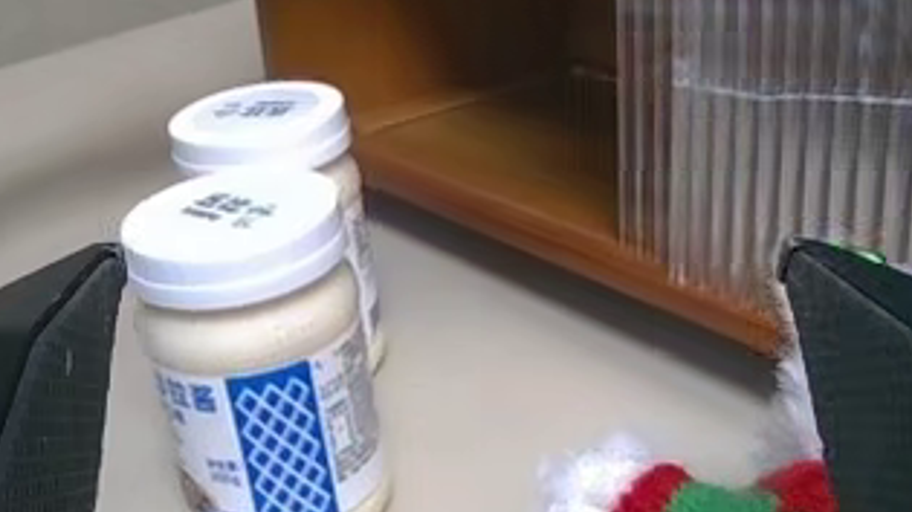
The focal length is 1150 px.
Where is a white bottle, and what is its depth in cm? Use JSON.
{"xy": [250, 319], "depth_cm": 27.8}
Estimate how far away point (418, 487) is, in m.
0.33
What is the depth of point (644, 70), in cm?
32.4
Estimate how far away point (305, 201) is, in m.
0.29
